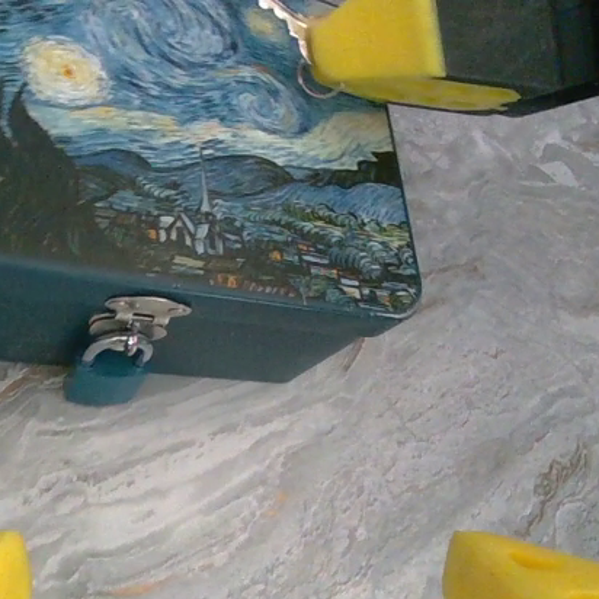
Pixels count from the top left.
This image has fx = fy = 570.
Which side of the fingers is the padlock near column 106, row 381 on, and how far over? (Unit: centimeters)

Left 4.1 cm

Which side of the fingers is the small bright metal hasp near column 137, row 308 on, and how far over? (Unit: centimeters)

Left 2.6 cm

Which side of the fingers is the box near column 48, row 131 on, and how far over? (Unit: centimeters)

Left 4.8 cm

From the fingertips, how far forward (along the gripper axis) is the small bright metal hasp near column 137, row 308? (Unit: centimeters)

7.3 cm

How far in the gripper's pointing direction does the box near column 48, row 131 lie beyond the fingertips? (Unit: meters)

0.085 m

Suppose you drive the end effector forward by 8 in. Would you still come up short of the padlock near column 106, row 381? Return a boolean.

False

